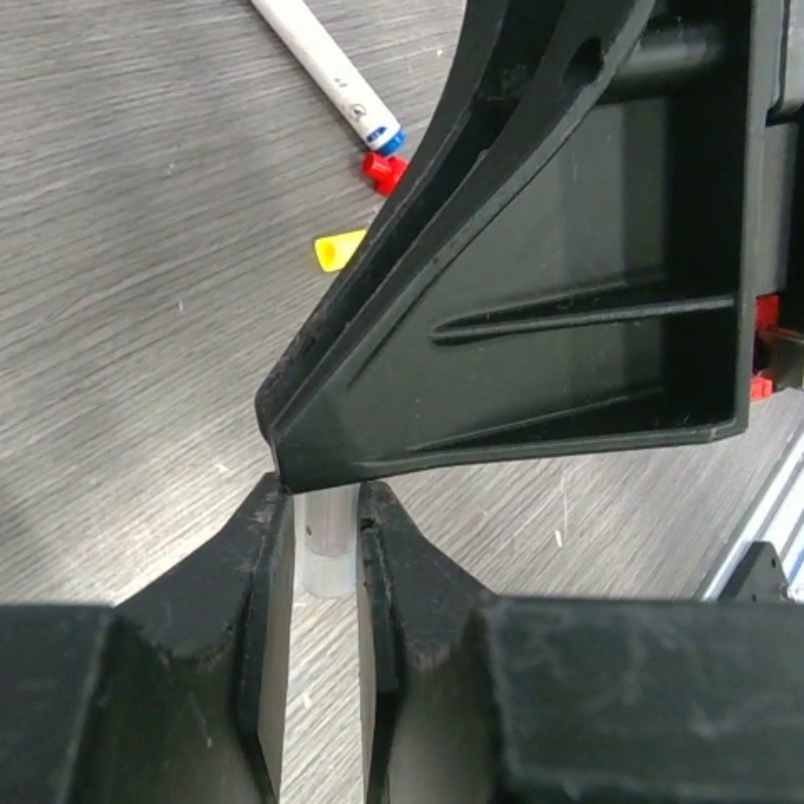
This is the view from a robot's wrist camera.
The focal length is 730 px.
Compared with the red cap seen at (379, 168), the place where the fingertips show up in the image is lower.
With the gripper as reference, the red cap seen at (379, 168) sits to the right.
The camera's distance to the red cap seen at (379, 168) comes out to 11.6 inches.
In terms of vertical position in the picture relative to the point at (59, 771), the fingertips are further up.
